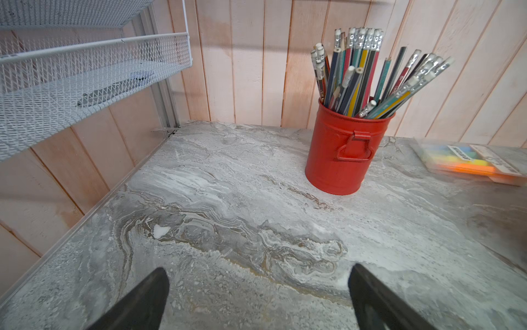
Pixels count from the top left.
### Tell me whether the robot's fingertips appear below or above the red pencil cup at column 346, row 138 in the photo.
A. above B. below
B.

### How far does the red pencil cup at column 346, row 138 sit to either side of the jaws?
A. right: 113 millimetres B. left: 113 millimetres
A.

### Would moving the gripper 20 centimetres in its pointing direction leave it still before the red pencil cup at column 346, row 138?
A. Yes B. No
B.

